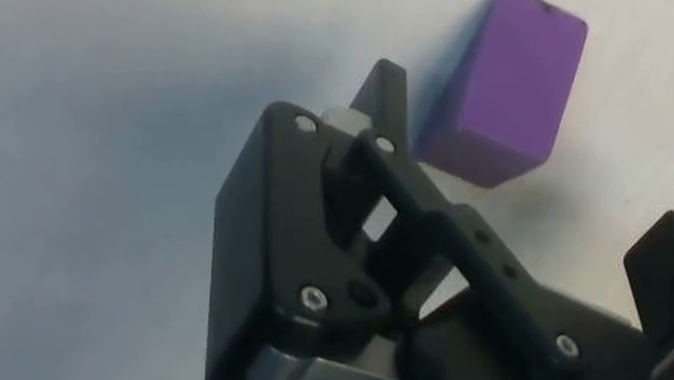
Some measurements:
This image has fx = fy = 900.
What's the minimum gripper opening that fits around the block?
1. 17 millimetres 2. 32 millimetres 3. 9 millimetres
2
How long is the block, as best you can tell?
1. 56 millimetres 2. 97 millimetres
1
